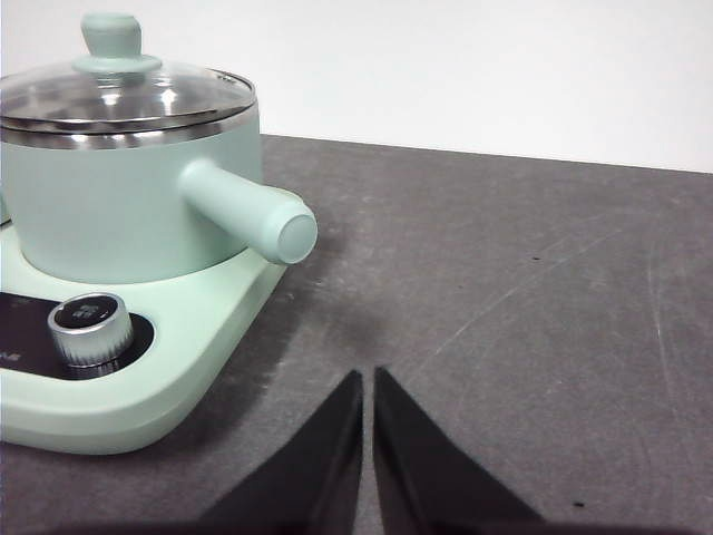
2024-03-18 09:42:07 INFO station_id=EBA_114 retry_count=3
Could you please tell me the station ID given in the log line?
It is EBA_114.
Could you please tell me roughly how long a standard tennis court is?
A standard tennis court is about 23.8 metres (78 feet) long.
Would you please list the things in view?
A lidded pot, a base with a knob, a dark surface, and dark gripper fingers.
how far is it point (293, 40) to the pot seen at (123, 205)
That's roughly 0.503m.
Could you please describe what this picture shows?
A pale green pot with a glass lid sits on a matching base with a silver knob, on a dark grey surface in front of a white background, with dark gripper fingers at the bottom edge.
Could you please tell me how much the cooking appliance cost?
I'm sorry, but its price can't be told from the photo.
I want to know how far the pot seen at (123, 205) is from the camera.
Its depth is about 0.267m.
